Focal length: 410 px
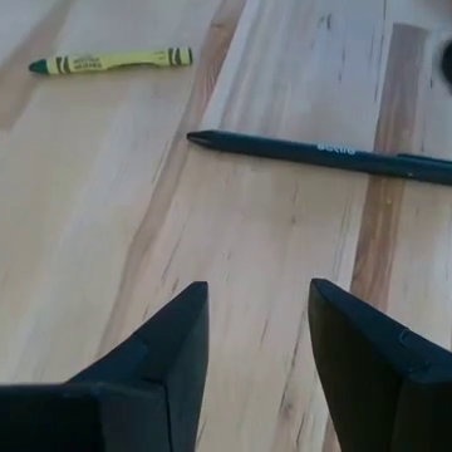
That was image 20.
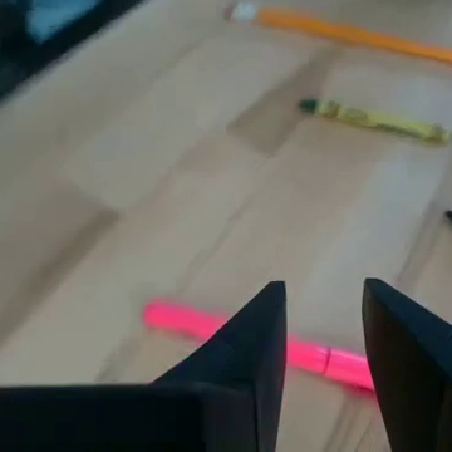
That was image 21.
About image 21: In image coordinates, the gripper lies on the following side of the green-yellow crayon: left.
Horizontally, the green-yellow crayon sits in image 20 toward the left.
